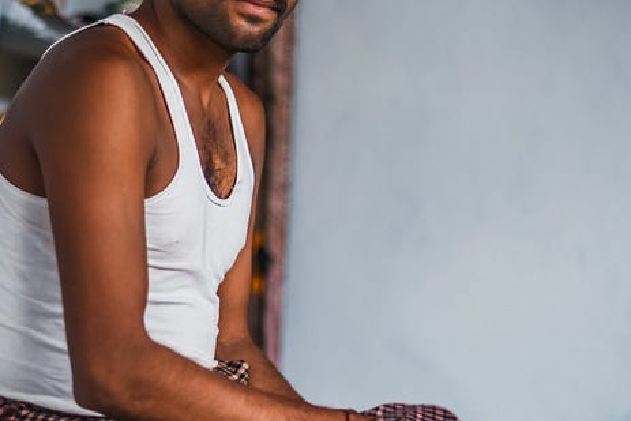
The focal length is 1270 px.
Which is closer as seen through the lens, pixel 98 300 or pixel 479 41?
pixel 98 300

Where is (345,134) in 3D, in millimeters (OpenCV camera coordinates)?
(95, -246, 4142)

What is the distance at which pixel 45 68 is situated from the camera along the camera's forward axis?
1.82m

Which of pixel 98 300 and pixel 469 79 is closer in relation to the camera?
pixel 98 300

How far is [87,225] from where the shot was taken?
1613 mm

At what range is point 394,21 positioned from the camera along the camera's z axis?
412 centimetres

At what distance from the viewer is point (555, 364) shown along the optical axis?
377cm

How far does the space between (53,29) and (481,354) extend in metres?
1.60

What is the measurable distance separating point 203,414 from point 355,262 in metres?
2.48

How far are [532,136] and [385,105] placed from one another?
49 centimetres

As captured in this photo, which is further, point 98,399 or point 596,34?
point 596,34

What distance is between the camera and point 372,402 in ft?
13.2

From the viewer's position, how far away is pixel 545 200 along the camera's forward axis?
385cm

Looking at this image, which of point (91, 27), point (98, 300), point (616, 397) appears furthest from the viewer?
point (616, 397)

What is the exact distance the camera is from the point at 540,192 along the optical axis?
3.86 m

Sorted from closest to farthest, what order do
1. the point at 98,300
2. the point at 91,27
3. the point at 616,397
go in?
the point at 98,300
the point at 91,27
the point at 616,397

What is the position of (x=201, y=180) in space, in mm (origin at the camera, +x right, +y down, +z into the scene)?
(-173, -45, 1911)

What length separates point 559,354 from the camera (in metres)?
3.77

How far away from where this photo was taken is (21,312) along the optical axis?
1913 mm

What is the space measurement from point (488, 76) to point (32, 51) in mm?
1398

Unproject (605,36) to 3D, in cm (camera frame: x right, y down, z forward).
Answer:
(85, -51, 384)

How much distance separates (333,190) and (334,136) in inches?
6.8

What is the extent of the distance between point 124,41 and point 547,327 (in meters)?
2.24
